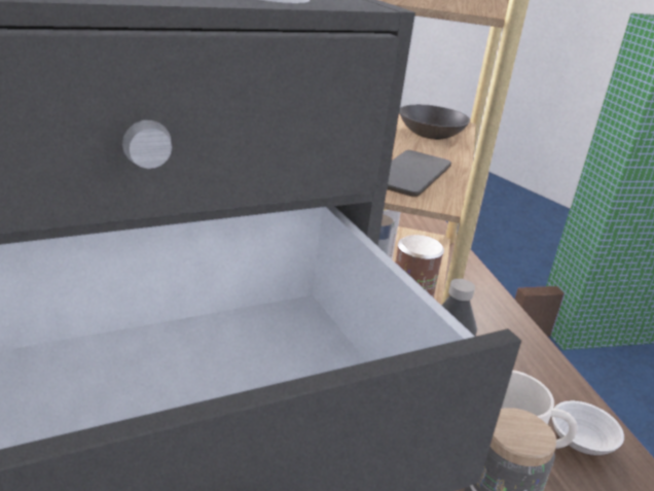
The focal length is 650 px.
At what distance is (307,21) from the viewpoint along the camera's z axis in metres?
0.41

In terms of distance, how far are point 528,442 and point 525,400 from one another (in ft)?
0.67

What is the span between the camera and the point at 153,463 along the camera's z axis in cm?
28.7

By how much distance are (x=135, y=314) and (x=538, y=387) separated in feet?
1.77

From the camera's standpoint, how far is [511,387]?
85.2 cm

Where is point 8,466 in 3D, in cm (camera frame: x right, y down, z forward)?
(-12.5, 8.7, 25.3)

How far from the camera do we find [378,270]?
48.2 centimetres

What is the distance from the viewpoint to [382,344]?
49.2 centimetres

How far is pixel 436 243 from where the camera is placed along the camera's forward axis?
3.483 feet

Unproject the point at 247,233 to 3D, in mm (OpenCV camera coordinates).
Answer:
(-66, -10, 531)

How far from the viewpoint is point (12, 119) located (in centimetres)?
35.2

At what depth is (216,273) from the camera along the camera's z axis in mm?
536

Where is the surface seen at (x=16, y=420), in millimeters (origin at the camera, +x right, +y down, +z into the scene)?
(-204, 115, 424)

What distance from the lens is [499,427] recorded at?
66.8 cm
